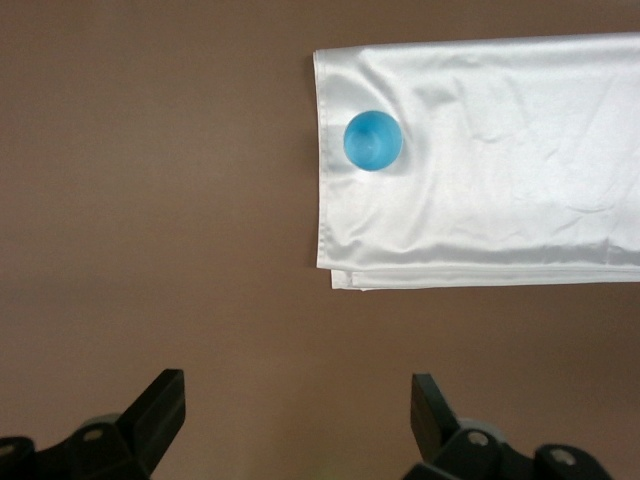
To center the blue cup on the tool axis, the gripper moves 71 millimetres right and 169 millimetres up.
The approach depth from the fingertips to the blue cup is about 333 millimetres.
